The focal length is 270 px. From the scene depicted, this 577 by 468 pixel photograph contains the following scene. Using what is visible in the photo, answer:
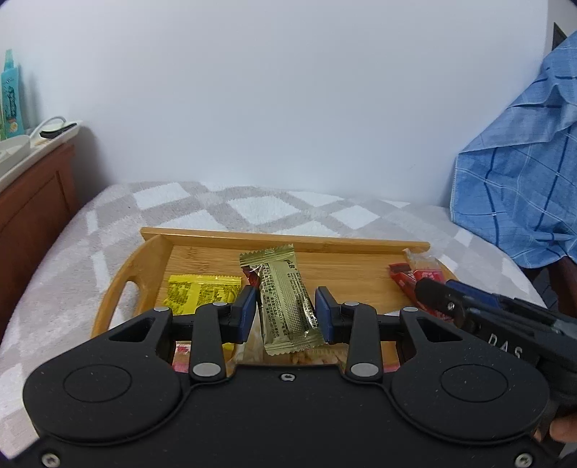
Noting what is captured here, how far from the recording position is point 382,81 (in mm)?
422

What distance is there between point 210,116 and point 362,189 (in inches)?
13.33

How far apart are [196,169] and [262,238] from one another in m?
0.265

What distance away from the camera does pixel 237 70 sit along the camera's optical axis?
0.395 metres

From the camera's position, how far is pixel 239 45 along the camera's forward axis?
0.369m

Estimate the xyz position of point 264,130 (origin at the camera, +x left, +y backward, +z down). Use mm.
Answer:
(41, -465, -175)

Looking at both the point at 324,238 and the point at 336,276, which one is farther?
the point at 324,238

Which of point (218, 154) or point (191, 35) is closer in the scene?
point (191, 35)

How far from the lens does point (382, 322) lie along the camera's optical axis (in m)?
0.094

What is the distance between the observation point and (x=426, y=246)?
13.31 inches

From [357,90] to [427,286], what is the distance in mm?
389

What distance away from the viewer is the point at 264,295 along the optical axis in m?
0.150

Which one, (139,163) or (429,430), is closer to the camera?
(429,430)

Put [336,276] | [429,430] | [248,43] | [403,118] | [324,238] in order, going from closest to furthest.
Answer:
[429,430] < [336,276] < [324,238] < [248,43] < [403,118]

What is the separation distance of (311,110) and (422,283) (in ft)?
1.223

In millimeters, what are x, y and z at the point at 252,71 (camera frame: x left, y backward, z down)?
(59, -399, -263)

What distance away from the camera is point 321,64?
15.74 inches

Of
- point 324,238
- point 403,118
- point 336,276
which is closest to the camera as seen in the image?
point 336,276

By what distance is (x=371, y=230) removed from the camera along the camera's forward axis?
0.415 meters

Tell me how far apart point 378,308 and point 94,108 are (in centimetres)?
58.2

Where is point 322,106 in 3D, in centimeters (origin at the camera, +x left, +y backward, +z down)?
(-6.3, -44.6, -21.7)

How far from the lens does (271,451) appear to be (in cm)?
3.7

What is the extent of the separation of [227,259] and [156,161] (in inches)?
12.14
